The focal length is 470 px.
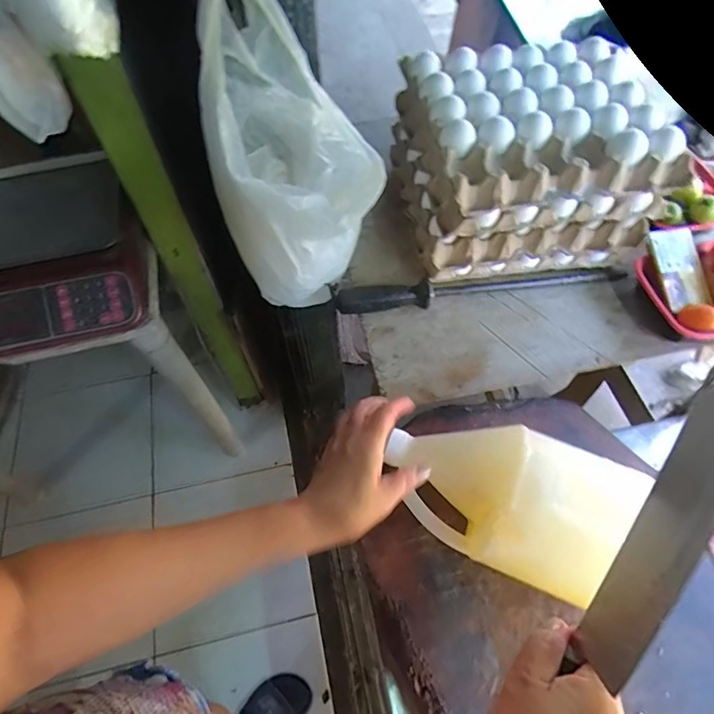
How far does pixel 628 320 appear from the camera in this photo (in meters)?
0.641

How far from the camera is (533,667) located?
0.294 metres

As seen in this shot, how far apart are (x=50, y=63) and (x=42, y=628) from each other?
49.7 cm

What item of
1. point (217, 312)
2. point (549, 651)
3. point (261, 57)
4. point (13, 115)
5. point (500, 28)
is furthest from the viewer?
point (500, 28)

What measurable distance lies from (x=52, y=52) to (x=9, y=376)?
4.144 ft

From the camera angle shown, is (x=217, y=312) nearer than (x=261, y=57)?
No

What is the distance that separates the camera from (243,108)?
0.541 metres

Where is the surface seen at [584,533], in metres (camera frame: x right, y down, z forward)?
(0.203, 0.157, 0.416)

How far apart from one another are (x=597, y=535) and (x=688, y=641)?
0.211 metres

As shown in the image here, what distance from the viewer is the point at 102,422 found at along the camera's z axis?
56.06 inches

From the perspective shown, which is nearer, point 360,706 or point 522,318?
point 522,318

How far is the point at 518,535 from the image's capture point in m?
0.422

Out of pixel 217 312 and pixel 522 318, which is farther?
pixel 217 312

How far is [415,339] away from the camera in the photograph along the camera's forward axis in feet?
2.017

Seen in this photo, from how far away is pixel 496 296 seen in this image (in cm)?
64.9

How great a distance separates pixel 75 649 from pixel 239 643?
94.3cm

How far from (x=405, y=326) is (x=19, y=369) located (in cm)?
131.2

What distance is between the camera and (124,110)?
1.969ft

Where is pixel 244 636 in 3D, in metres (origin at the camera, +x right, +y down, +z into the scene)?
(-0.272, 0.680, 1.133)

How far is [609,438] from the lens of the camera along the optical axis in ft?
1.929

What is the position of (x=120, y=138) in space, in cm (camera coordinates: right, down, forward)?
(-33.2, -30.7, 65.5)

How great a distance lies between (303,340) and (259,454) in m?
0.464

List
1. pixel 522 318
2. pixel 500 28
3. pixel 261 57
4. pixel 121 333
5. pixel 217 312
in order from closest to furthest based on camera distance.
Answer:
1. pixel 261 57
2. pixel 522 318
3. pixel 121 333
4. pixel 217 312
5. pixel 500 28
